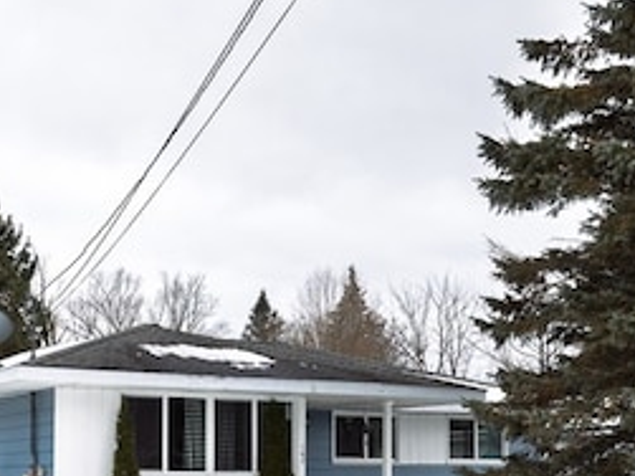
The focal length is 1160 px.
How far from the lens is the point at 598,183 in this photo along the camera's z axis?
1084 cm

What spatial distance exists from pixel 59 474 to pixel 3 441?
8.23 ft

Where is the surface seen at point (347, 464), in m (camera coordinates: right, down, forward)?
(0.48, 3.66, 18.78)

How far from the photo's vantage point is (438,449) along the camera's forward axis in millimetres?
19546

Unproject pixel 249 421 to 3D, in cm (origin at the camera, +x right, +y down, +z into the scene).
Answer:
(-92, 247, 1548)

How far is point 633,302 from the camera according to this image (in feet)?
36.0

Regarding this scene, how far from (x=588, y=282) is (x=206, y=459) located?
5682 millimetres

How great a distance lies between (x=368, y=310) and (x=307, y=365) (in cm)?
3544

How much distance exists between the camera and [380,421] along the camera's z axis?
19.2 m

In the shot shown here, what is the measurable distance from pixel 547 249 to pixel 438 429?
301 inches

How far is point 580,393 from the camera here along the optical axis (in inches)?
455

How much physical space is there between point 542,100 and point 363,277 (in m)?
44.9

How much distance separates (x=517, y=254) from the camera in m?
14.1

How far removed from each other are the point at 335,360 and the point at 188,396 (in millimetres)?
4838

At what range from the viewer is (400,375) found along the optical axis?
1752 centimetres

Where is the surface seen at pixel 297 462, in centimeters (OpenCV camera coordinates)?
(-28, 300, 1546)

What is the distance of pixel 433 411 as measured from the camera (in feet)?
63.4

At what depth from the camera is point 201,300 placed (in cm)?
5253
